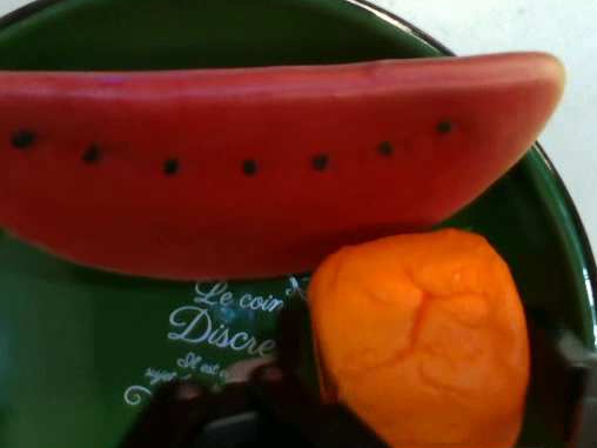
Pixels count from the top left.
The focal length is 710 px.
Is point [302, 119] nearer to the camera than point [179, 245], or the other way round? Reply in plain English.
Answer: Checking point [179, 245] against point [302, 119], the one with less depth is point [302, 119].
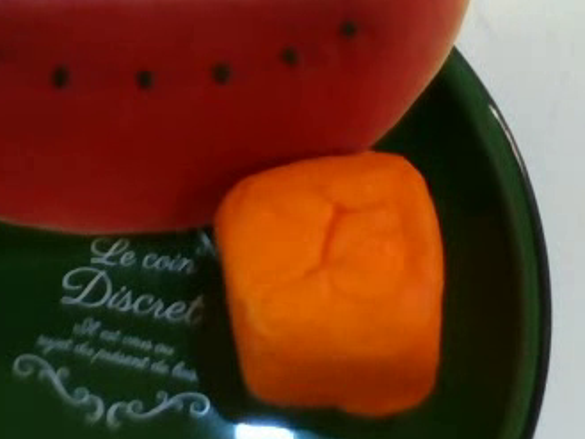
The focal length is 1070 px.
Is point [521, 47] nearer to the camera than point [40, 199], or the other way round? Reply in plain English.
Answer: Checking point [40, 199] against point [521, 47], the one with less depth is point [40, 199].
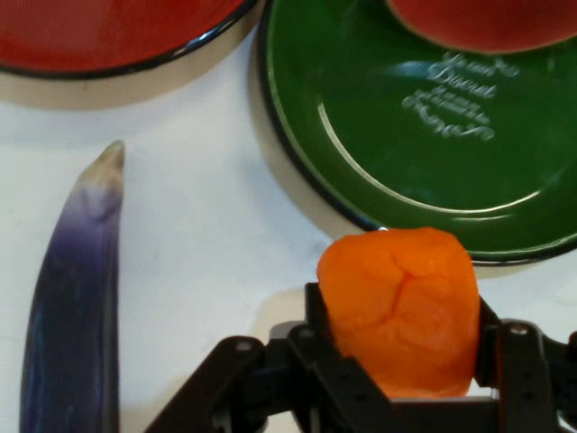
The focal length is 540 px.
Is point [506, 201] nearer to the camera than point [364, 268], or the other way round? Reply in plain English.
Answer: Checking point [364, 268] against point [506, 201], the one with less depth is point [364, 268].
